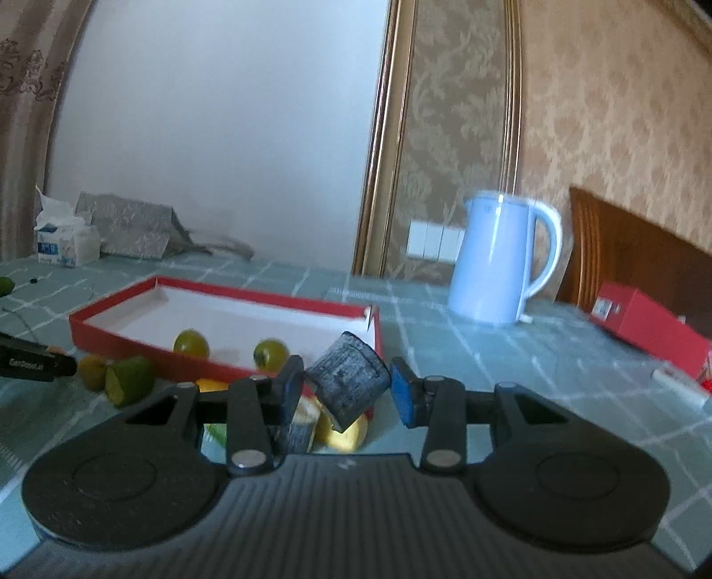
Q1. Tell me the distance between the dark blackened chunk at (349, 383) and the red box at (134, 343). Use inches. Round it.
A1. 9

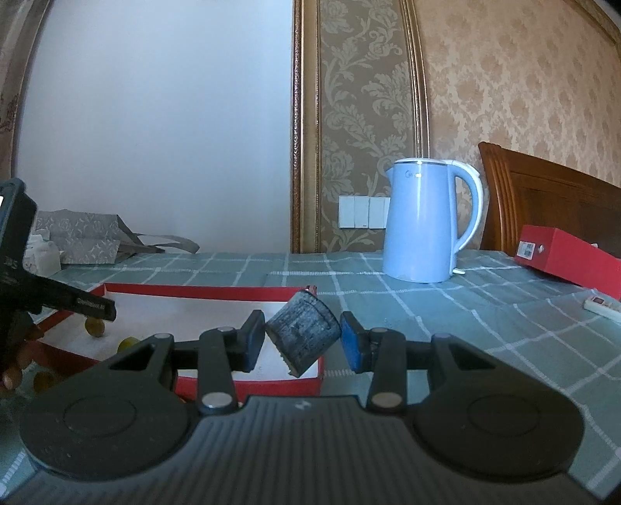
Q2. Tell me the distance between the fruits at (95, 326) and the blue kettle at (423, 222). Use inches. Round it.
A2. 21

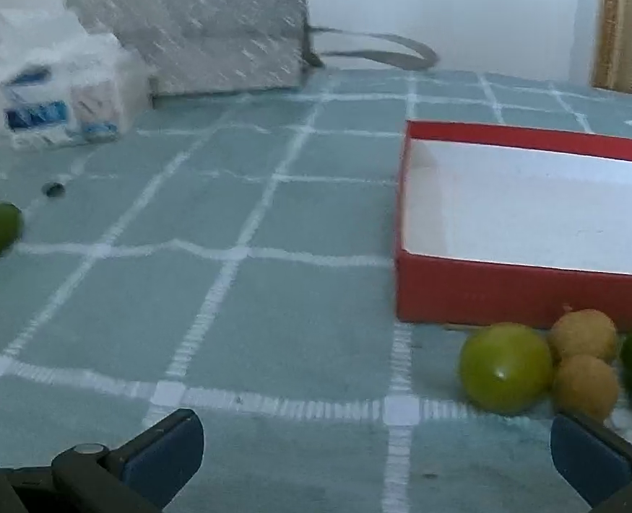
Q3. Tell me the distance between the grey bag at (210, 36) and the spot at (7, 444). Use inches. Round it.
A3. 19

